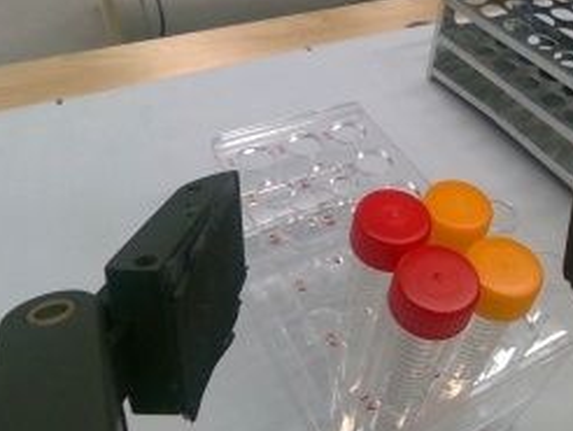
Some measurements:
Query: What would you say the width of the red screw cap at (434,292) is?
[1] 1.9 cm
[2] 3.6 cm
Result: [1] 1.9 cm
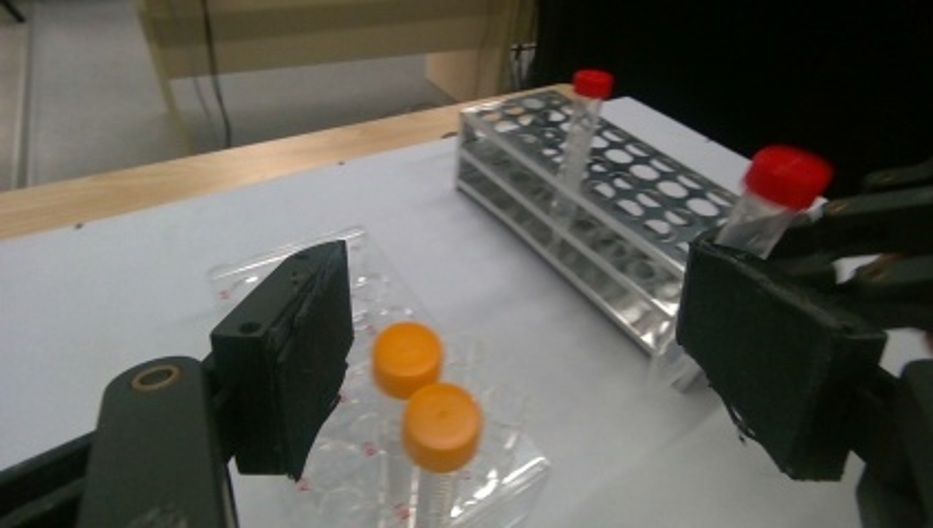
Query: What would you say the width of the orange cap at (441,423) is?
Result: 2.0 cm
